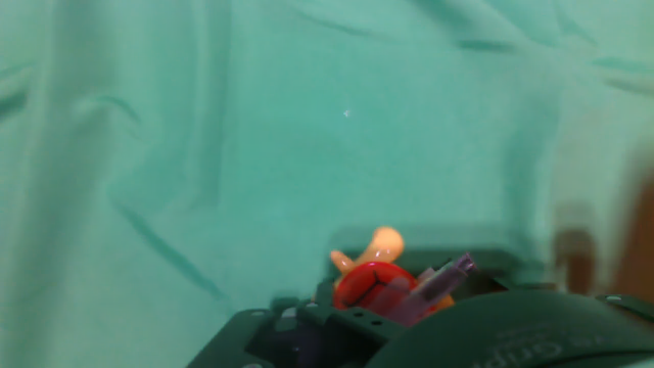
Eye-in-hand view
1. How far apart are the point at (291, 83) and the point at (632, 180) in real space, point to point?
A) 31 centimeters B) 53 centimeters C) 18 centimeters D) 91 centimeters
C
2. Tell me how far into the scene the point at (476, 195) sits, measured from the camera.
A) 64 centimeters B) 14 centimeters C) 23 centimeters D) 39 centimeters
C
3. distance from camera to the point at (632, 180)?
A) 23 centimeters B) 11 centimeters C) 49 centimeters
A
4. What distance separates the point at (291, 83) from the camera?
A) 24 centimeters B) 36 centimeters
A
